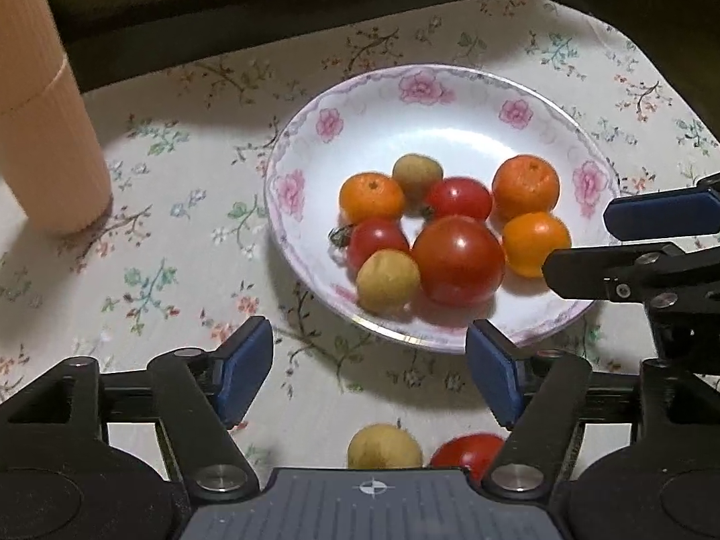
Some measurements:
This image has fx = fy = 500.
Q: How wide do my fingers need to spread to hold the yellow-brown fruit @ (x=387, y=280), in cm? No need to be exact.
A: 3 cm
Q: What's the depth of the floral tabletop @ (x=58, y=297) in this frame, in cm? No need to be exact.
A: 22 cm
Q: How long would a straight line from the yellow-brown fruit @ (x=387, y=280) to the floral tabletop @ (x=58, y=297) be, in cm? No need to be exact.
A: 17 cm
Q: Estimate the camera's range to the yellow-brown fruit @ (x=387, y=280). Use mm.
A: 196 mm
